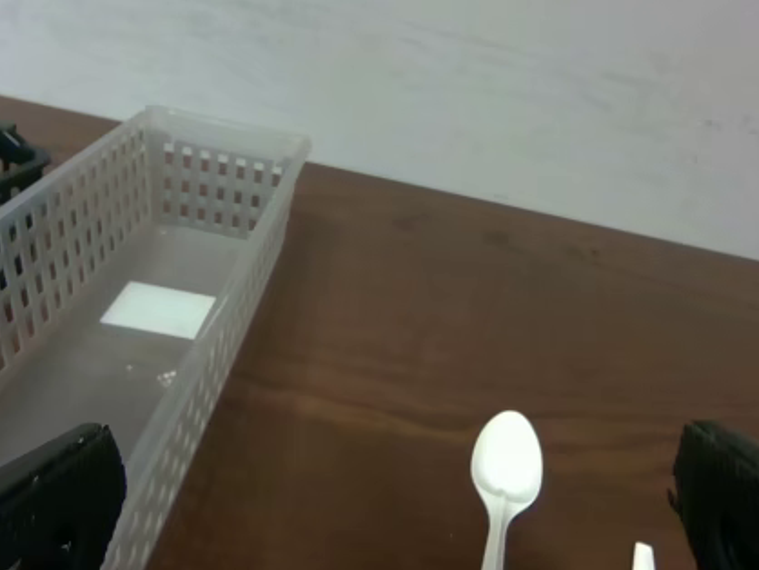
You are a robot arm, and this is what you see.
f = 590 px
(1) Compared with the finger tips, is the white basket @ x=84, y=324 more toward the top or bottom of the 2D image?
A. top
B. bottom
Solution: A.
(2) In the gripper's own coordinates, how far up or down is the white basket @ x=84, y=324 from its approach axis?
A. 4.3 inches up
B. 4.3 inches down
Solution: B.
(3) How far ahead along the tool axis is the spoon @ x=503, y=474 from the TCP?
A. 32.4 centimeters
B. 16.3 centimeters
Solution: B.
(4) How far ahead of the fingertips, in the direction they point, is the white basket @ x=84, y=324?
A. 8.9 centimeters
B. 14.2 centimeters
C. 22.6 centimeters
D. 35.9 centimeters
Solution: C.
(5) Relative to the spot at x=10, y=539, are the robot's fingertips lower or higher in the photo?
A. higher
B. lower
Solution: A.
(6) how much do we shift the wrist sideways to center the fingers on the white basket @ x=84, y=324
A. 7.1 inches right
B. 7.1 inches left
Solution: B.
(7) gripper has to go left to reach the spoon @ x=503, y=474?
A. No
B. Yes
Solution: A.
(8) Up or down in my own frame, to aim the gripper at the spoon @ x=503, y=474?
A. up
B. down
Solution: B.
